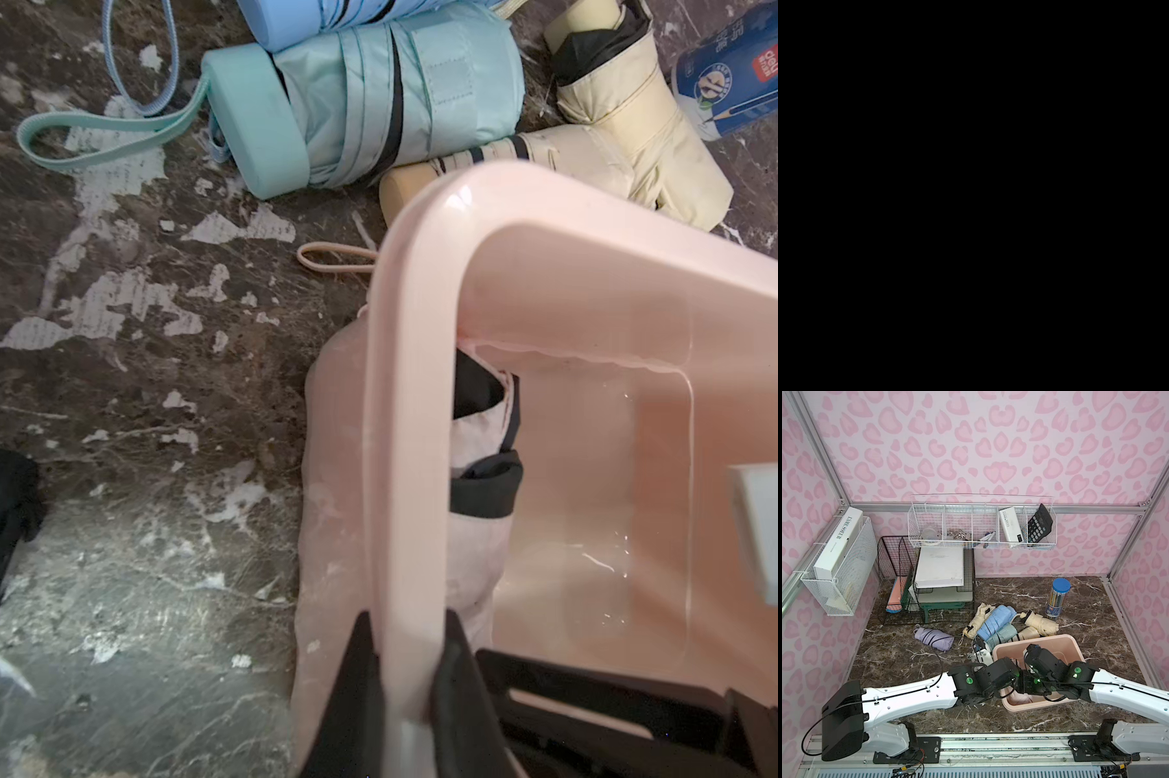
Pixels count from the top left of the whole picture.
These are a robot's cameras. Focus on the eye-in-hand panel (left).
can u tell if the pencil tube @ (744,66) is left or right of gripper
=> right
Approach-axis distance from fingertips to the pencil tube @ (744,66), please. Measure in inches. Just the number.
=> 10.9
